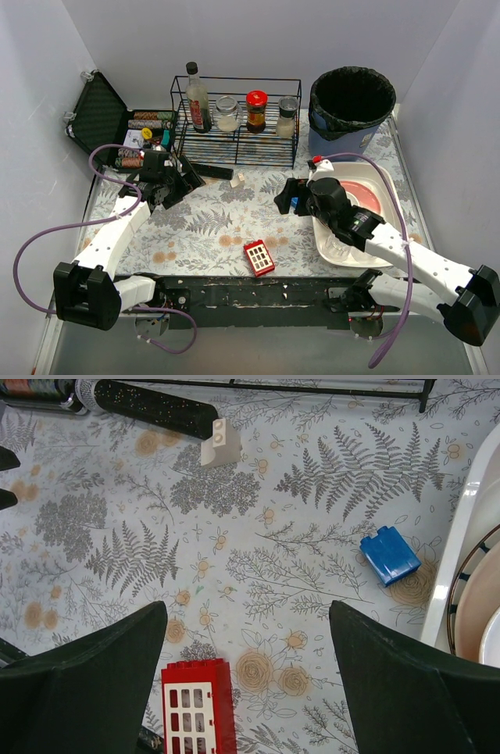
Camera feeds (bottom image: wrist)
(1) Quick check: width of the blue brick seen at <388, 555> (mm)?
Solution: 32 mm.
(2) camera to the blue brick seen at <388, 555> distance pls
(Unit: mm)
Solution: 247 mm.
